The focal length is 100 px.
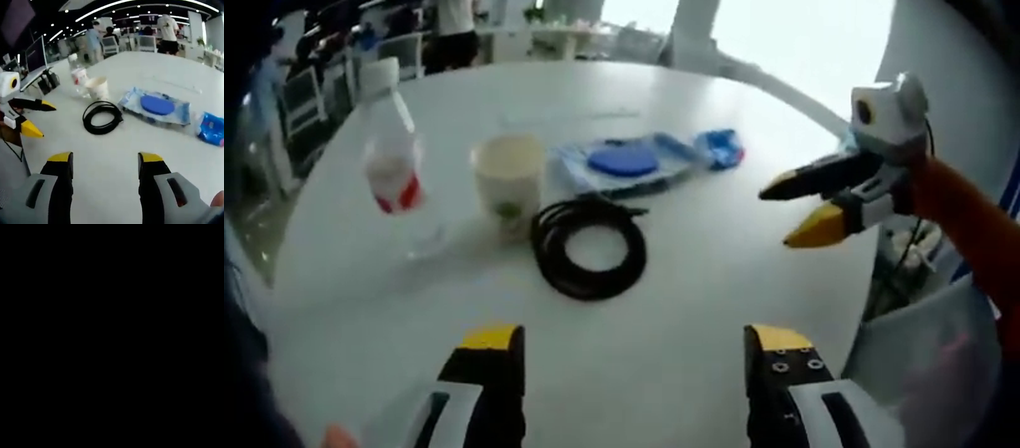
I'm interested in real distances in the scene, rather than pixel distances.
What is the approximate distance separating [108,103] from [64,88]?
1.119 ft

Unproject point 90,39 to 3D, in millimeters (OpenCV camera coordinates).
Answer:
(-611, -2198, 2356)

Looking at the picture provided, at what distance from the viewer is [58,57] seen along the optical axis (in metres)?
3.89

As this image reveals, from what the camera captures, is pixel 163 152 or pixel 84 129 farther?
pixel 84 129

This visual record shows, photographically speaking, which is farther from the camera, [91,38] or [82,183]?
[91,38]

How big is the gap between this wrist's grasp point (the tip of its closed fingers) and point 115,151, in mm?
82

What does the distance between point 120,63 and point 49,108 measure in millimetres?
581

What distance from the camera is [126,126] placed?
24.9 centimetres

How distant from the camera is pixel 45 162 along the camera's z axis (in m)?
0.20

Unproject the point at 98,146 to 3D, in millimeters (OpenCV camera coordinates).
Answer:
(-31, 80, 221)

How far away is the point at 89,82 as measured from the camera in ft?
1.02

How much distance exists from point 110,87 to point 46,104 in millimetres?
261

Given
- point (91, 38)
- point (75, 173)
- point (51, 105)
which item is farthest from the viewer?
point (91, 38)

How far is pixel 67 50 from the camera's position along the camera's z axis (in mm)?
3907

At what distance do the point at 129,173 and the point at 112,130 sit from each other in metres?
0.12

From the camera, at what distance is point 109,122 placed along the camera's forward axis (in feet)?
0.88

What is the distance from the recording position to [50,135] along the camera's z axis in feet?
0.87

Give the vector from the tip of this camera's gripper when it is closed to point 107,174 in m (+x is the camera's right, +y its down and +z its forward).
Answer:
(-0.008, 0.070, 0.039)

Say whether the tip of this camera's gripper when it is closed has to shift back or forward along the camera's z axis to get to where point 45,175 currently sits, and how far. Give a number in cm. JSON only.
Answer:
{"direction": "back", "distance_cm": 7.6}

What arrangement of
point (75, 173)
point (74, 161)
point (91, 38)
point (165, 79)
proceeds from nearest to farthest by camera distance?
point (75, 173) → point (74, 161) → point (165, 79) → point (91, 38)

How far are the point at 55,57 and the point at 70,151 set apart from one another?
5.32 metres

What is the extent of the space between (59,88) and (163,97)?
21.80 inches

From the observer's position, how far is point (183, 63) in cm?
52.8

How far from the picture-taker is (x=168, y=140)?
19.4 centimetres

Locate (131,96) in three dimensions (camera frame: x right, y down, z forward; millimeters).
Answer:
(64, -48, 312)

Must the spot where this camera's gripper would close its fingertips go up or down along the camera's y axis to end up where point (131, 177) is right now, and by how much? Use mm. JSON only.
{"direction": "down", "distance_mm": 71}
